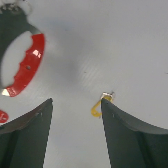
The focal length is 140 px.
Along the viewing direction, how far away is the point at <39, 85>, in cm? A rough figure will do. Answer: Maybe 24 centimetres.
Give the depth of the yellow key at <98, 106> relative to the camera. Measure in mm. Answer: Approximately 265 millimetres.
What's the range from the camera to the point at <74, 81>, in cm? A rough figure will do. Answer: Estimated at 24 centimetres.
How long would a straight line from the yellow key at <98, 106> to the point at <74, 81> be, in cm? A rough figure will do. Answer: 7 centimetres
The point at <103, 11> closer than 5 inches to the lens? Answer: No.
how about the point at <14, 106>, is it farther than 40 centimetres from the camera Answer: No.
